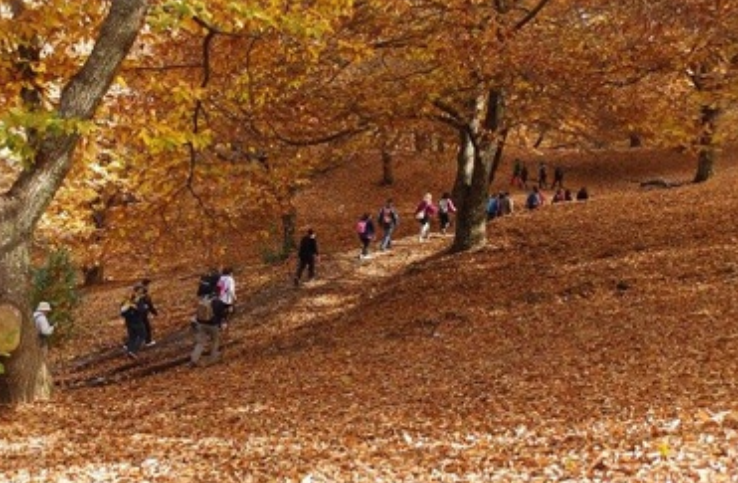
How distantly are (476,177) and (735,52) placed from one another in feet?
20.1

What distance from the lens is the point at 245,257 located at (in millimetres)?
27721

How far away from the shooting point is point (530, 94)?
1326cm

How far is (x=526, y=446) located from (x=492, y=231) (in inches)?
496

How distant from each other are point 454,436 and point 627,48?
7339mm

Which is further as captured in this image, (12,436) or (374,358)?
(374,358)

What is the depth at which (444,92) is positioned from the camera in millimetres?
13100

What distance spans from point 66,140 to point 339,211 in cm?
2599

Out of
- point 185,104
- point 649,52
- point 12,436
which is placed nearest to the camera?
point 12,436

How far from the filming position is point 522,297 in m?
12.5

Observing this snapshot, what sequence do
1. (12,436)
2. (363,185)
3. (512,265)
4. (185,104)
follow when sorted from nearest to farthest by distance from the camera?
1. (12,436)
2. (185,104)
3. (512,265)
4. (363,185)

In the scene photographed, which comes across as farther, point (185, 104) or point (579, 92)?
point (579, 92)

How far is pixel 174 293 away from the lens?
21.4 metres

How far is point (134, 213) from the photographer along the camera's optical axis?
994 cm

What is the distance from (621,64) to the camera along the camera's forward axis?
11.6 meters

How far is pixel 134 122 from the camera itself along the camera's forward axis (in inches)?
322

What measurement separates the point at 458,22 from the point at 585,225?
8.08 metres

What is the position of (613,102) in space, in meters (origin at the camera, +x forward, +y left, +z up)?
(12.34, -4.06, 2.34)

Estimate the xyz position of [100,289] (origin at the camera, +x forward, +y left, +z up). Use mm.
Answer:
(26220, 10326, -1836)

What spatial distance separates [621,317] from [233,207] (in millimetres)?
5990

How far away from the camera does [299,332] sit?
45.3 ft

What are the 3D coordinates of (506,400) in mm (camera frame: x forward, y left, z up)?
(7823, -1465, -1727)

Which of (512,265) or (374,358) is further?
(512,265)
